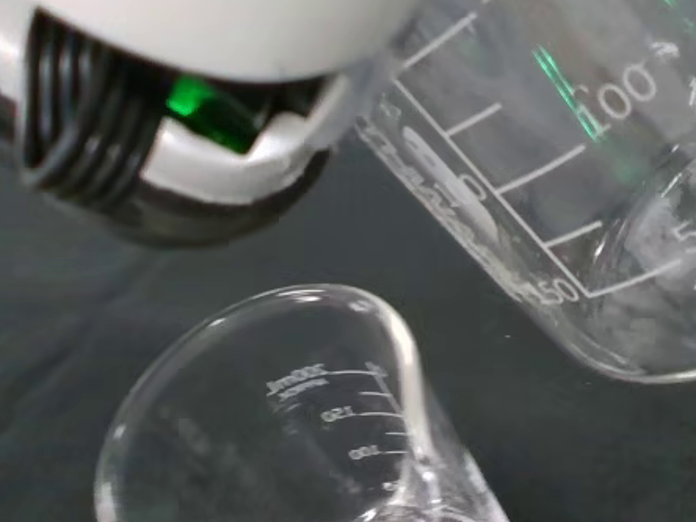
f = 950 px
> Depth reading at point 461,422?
About 29.3 cm
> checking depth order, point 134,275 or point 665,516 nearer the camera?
Point 665,516
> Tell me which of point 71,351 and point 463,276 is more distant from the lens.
Point 71,351
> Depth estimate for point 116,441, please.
About 19.9 cm
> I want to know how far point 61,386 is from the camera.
About 38.5 cm
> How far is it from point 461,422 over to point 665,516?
About 7.0 cm
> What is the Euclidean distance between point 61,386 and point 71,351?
About 1.9 cm
